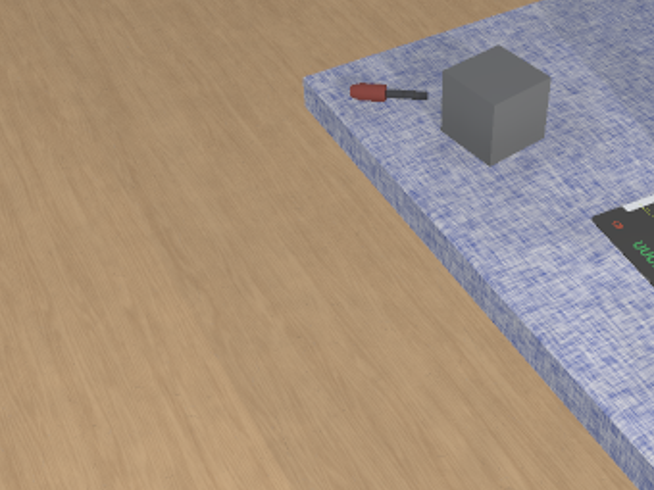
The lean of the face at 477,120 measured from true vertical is 0°.
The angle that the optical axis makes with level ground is 44°.
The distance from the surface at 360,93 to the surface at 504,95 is 118 mm.
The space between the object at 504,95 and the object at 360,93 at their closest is 29 mm.
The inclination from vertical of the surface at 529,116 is 0°.
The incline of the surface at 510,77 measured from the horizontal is 0°.
